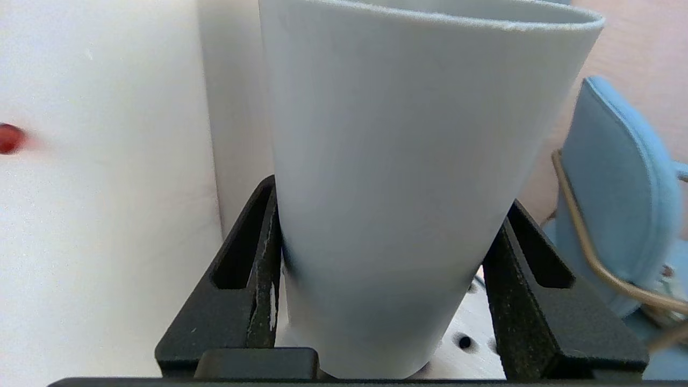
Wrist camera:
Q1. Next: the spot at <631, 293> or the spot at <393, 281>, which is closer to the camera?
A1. Closer: the spot at <393, 281>

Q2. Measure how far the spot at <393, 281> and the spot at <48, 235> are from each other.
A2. ~0.105 metres

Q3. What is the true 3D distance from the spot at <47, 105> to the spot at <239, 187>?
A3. Somewhere around 0.059 metres.

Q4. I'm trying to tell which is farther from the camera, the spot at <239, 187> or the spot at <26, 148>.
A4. I think the spot at <239, 187>.

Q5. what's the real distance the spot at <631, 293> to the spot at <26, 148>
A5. Approximately 0.688 metres.

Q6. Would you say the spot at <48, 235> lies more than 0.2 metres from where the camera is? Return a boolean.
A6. False

